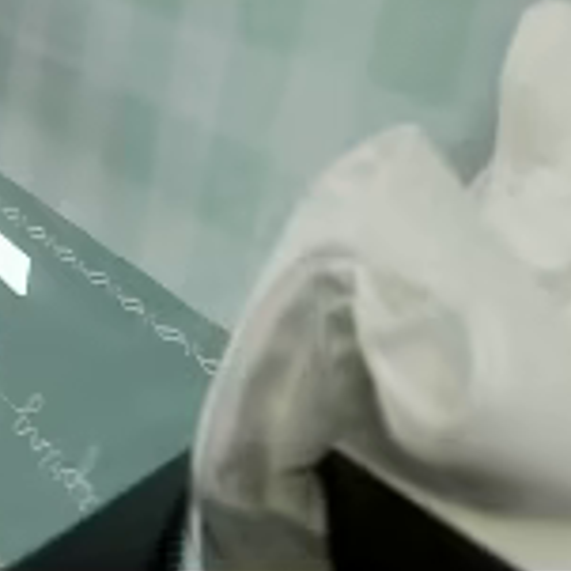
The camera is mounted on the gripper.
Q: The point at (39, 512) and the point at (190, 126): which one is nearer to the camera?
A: the point at (190, 126)
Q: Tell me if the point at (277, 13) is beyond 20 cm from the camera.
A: yes
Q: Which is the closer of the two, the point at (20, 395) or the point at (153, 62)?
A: the point at (153, 62)
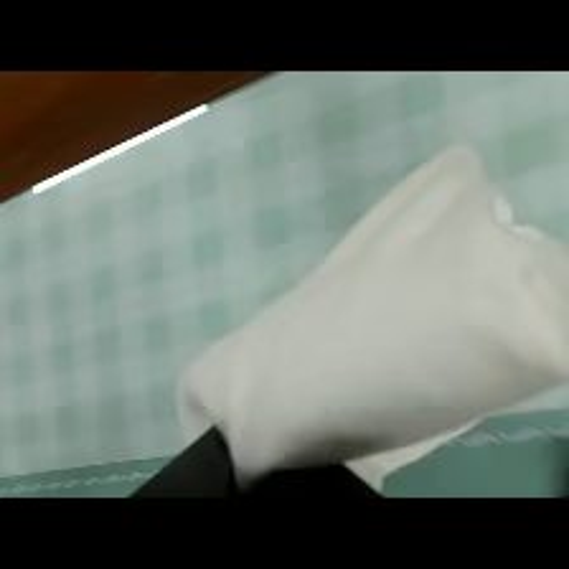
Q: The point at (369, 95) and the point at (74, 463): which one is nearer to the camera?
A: the point at (369, 95)
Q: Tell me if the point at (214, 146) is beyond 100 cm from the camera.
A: no
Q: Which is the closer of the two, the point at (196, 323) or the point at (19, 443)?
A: the point at (196, 323)
